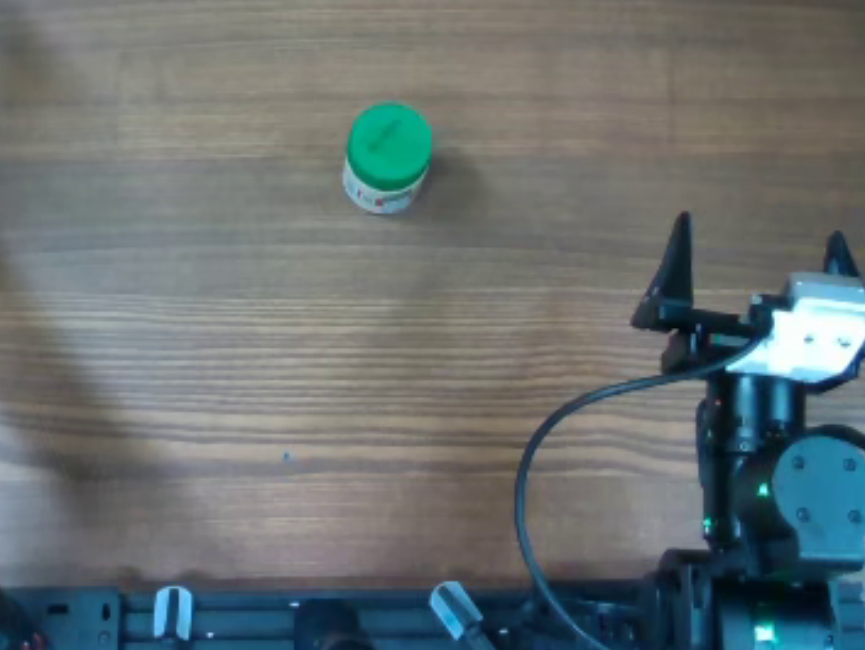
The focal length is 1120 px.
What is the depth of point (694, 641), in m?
0.639
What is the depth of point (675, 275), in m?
0.701
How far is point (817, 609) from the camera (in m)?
0.634
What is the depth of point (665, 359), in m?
0.726
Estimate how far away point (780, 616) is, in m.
0.631
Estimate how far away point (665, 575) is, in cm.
71.1
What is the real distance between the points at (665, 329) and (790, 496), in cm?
15.3
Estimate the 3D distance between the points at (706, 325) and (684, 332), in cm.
1.4
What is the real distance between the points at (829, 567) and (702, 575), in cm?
8.7
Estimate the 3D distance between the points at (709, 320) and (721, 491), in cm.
10.2
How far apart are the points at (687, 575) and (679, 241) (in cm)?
20.5
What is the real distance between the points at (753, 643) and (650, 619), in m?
0.094
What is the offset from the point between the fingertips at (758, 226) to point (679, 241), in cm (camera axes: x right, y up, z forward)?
-5.8, -0.9, -1.7
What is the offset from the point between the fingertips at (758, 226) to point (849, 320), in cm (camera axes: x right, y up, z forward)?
3.8, -5.8, -4.2
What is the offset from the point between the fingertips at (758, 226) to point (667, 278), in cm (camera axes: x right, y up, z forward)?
-7.3, -3.2, -3.6
